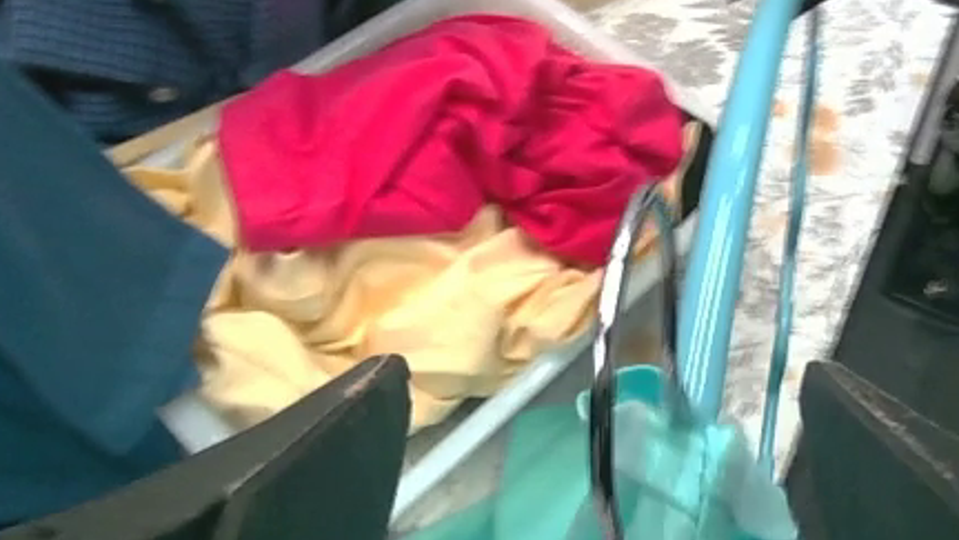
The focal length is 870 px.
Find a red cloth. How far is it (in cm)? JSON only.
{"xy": [473, 114], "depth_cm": 46.1}
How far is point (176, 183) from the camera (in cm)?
48.9
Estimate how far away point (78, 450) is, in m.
0.43
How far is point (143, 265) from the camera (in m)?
0.40
